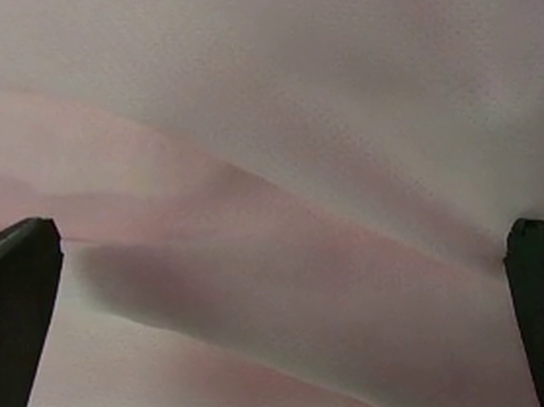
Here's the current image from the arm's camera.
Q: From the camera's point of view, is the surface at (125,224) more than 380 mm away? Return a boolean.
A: false
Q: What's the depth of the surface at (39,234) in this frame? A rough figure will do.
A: 141 mm
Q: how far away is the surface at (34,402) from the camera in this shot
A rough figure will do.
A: 190 mm
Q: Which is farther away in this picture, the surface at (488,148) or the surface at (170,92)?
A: the surface at (170,92)
